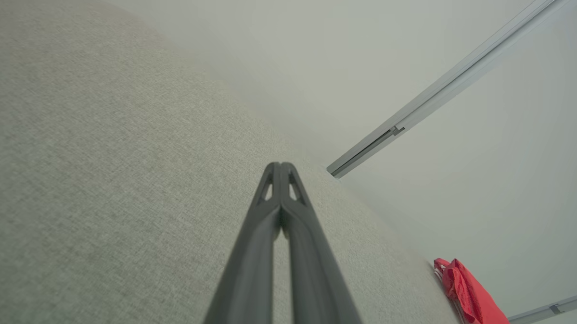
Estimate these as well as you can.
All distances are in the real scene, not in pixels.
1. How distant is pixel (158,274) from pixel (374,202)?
810 millimeters
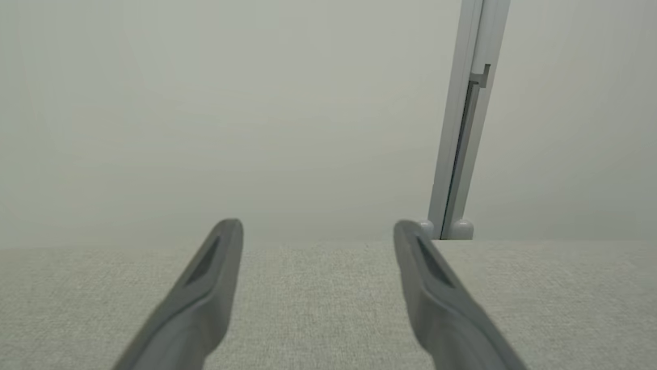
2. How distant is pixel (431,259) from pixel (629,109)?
740 millimeters
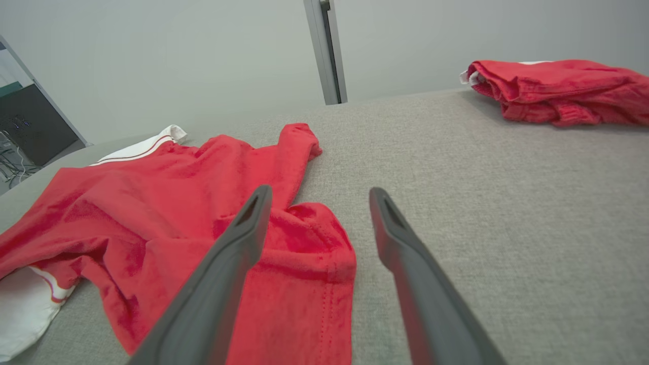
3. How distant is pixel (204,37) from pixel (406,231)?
767 millimeters
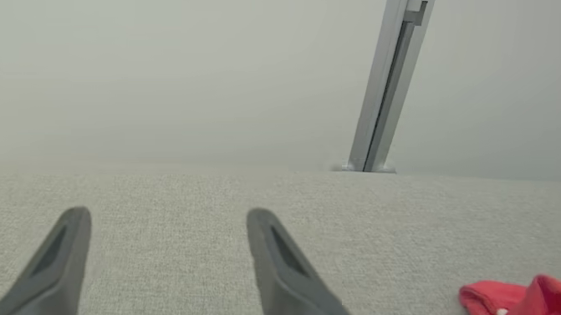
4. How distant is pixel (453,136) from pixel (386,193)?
426 millimeters
